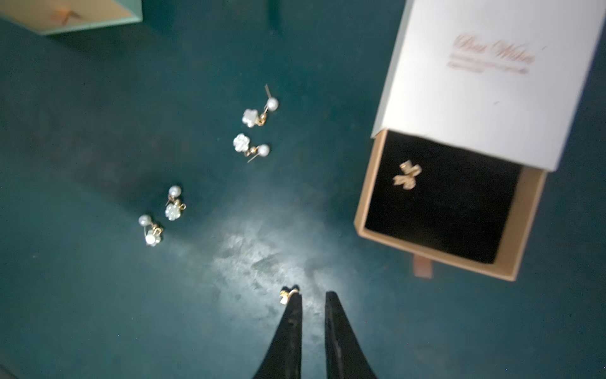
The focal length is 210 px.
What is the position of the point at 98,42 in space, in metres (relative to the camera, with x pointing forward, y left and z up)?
(0.179, 0.175, 0.114)

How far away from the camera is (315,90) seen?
16.1cm

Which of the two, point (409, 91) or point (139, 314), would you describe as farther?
point (139, 314)

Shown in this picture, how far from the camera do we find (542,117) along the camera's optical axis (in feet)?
0.369

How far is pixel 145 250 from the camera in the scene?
0.181 metres

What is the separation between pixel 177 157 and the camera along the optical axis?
0.175m

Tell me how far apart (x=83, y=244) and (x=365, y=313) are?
0.810 ft

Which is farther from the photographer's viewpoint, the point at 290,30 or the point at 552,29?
the point at 290,30

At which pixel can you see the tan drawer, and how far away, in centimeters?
[440, 252], 13.5 centimeters

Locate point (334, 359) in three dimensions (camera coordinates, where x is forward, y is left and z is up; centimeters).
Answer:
(6.3, -0.9, -4.7)

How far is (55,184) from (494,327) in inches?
14.68

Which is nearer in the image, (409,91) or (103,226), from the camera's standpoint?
(409,91)

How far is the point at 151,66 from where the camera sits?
175 millimetres

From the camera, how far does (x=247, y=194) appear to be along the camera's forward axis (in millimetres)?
169

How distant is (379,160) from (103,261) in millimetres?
241

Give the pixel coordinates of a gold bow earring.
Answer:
[286,293]

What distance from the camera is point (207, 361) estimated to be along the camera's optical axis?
0.584 feet

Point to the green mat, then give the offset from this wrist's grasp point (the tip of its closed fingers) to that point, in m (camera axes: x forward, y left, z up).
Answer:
[98,170], offset (0.088, 0.179, 0.064)

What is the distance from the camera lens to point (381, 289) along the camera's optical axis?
0.160m

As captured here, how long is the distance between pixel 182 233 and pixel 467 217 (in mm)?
210
